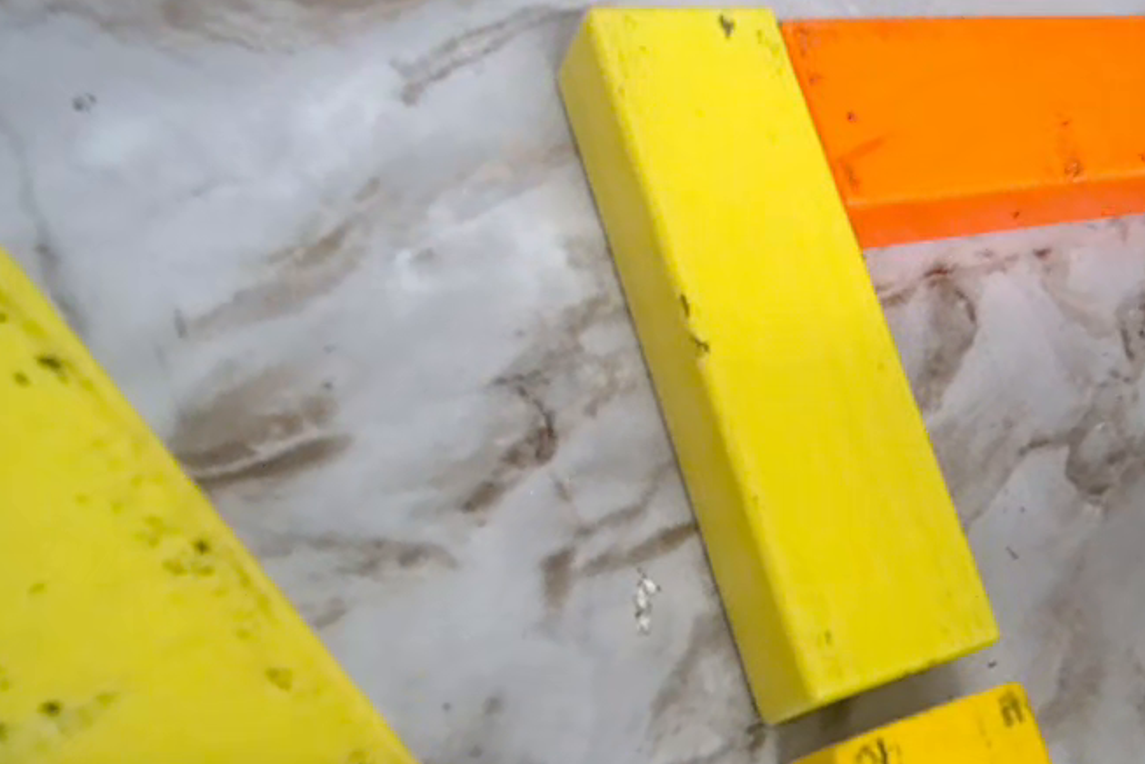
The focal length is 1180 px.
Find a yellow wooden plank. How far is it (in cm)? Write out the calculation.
Position in the image: (828, 526)
Endpoints: (639, 10), (883, 682)
Size in pixels = √((883 − 639)² + (682 − 10)²) = 715 px
Physical size ≈ 8.7 cm
Distance = focal length × physical size ÷ size in pixels = 1180 × 8.7 ÷ 715 = 14.4 cm
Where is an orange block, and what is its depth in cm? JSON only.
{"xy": [993, 125], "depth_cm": 17.8}
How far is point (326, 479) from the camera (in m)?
0.134
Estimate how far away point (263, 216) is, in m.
0.140
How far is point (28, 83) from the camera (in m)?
0.133
